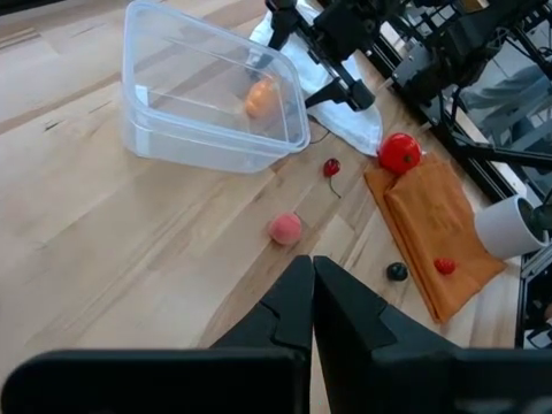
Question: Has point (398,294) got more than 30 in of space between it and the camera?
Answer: No

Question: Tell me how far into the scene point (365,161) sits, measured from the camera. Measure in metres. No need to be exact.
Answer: About 0.54 m

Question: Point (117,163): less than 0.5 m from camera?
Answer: Yes

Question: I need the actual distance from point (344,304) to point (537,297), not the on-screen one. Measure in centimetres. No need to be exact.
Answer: About 92 cm

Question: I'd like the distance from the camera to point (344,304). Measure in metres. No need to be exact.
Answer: About 0.07 m

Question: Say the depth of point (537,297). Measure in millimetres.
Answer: About 789 mm

